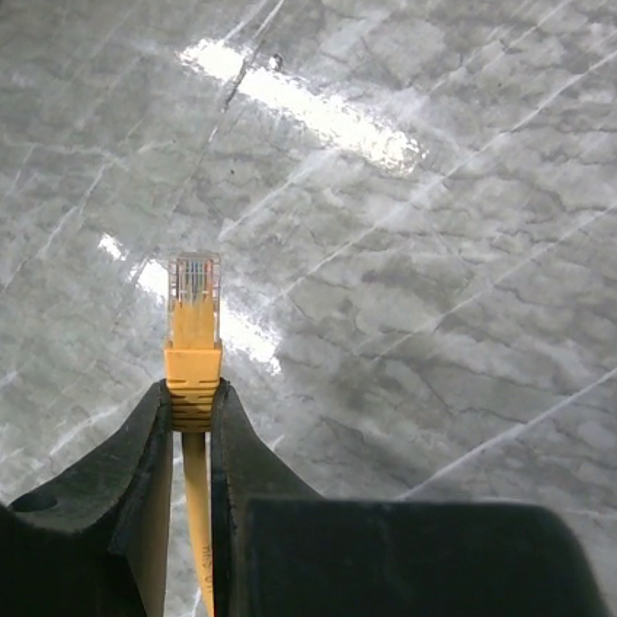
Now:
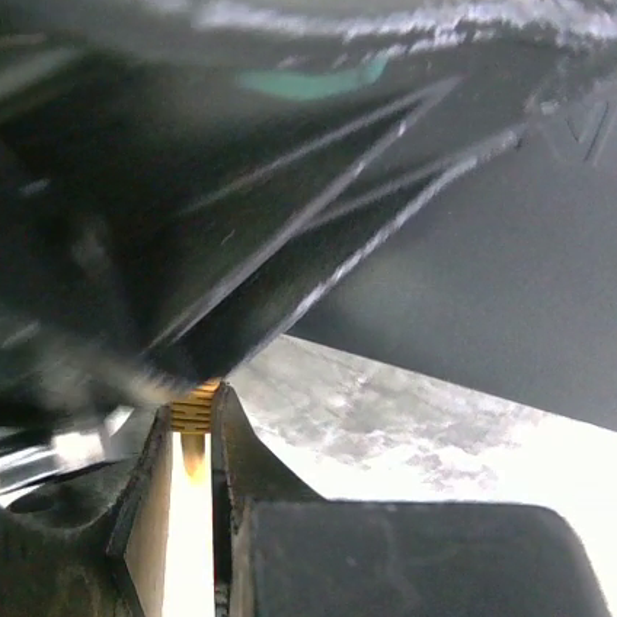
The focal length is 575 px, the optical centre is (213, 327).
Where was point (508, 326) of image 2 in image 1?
out of view
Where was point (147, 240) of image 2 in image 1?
out of view
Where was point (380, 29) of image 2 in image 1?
out of view
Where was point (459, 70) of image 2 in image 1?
out of view
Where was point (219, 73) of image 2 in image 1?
out of view
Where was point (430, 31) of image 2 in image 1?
out of view
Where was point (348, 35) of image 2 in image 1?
out of view
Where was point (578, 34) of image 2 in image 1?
out of view
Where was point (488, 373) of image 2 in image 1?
out of view
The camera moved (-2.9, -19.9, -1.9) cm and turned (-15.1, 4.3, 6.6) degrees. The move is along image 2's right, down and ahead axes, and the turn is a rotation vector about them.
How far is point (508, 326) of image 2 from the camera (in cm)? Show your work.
Same point in image 1: out of view, so can't triangulate
Depth ≈ 13.7 cm
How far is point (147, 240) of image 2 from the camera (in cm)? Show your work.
Same point in image 1: out of view, so can't triangulate
Depth ≈ 7.3 cm
